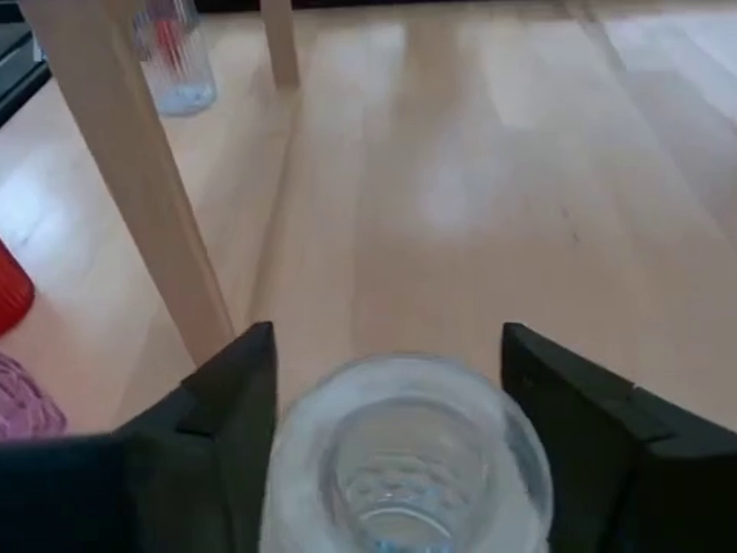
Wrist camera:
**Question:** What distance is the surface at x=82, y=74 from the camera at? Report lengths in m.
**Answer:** It's 0.119 m away.

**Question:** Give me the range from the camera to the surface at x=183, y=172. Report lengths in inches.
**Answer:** Its depth is about 12.5 in.

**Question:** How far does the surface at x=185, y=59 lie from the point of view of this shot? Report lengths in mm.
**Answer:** About 349 mm.

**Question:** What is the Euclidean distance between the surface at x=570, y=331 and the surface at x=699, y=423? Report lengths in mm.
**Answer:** Around 160 mm, point to point.

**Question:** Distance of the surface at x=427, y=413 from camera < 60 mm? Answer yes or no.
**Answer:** No.

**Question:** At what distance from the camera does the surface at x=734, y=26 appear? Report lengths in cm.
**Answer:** I'd say 43.4 cm.

